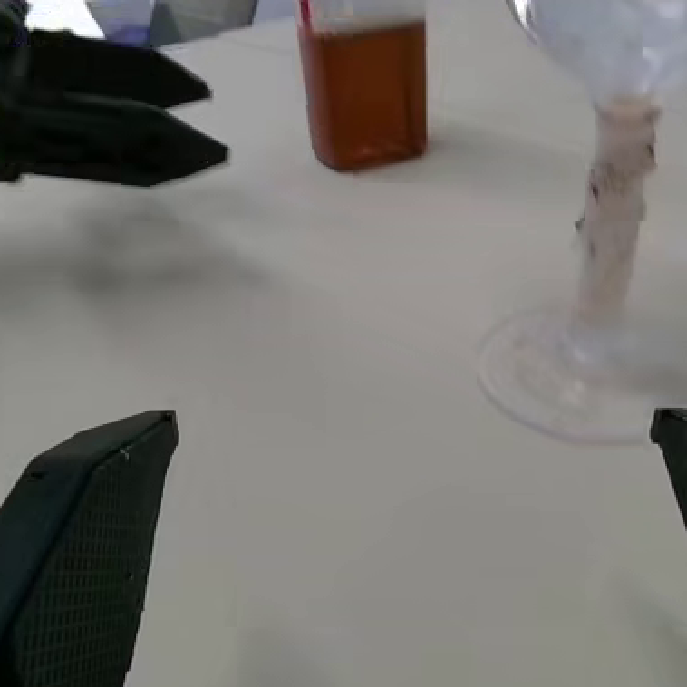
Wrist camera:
> Quick check: width of the drink in mm?
57 mm
> Work out how far the drink is from the camera's viewpoint. I need it in mm.
334 mm
